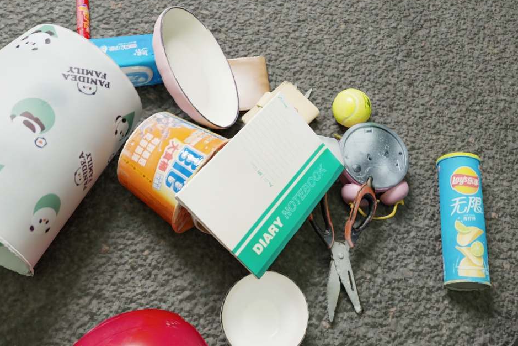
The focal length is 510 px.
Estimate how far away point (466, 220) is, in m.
0.78
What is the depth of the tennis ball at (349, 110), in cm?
85.5
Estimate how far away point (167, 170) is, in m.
0.65
